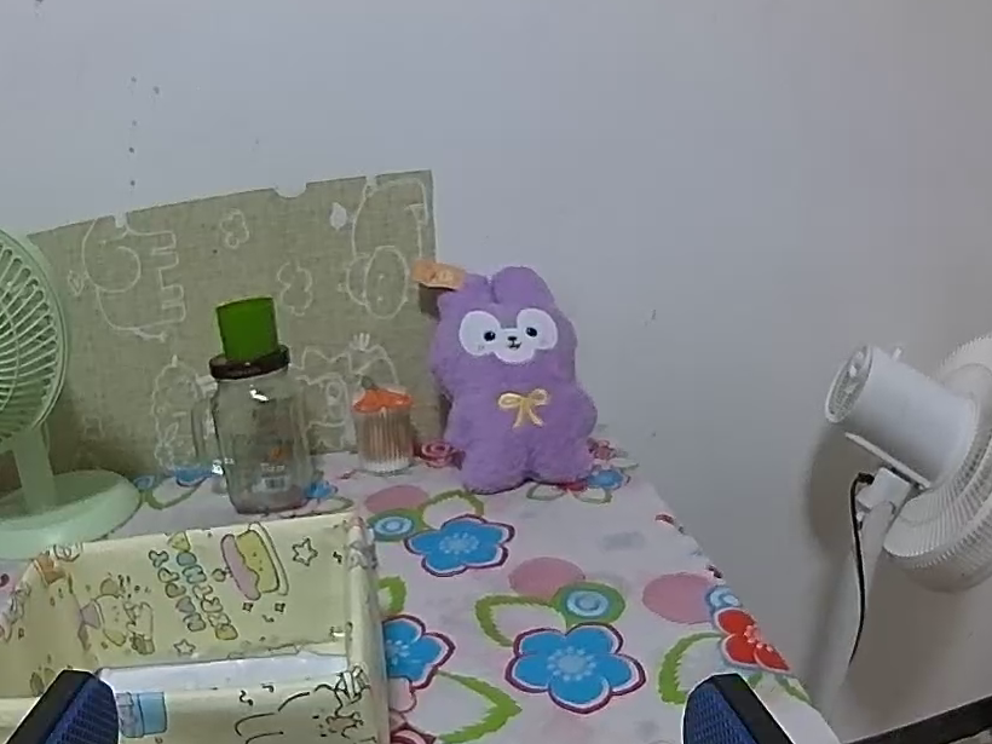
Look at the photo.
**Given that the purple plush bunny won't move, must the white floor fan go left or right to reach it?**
Left

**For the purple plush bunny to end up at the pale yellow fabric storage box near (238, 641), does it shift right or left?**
Left

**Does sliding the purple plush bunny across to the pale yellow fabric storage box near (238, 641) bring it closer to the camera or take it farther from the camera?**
Closer

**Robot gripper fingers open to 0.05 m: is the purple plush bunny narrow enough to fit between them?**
No

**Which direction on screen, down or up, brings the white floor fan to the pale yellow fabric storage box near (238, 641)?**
Down

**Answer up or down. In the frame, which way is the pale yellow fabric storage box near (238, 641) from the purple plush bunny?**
Down

